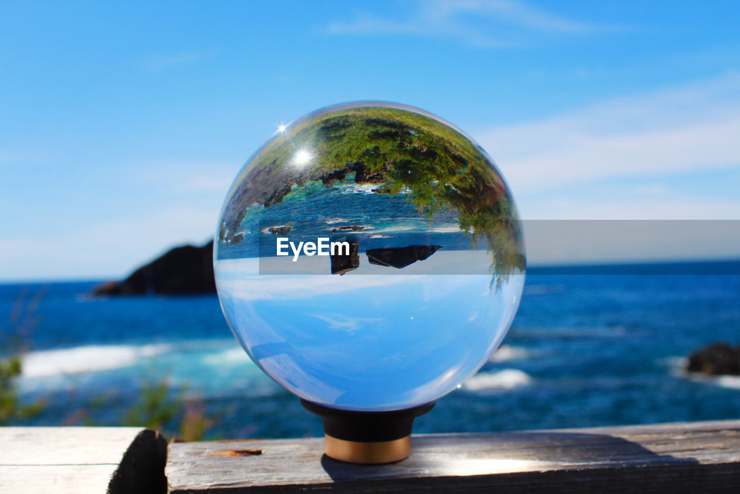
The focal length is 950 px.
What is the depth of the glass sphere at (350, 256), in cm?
24.3
